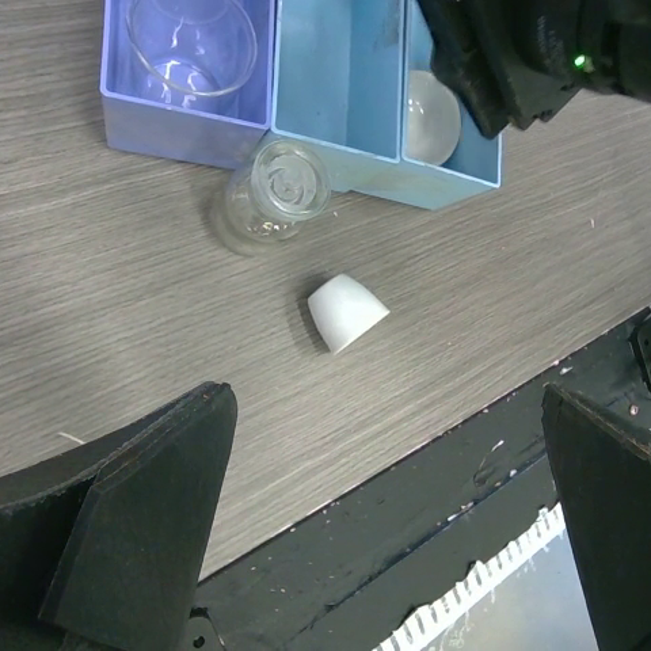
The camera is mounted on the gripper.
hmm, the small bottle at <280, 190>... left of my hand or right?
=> left
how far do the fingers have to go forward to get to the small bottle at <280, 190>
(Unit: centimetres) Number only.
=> 12.4
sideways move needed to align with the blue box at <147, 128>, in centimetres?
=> left by 12.0
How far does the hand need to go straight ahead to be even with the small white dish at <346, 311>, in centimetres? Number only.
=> 13.2
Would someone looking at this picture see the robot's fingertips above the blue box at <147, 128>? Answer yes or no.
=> No
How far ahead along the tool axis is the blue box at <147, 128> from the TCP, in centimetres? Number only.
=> 16.2
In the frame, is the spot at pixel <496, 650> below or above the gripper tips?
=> Below
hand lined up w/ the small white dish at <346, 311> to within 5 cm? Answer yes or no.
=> No
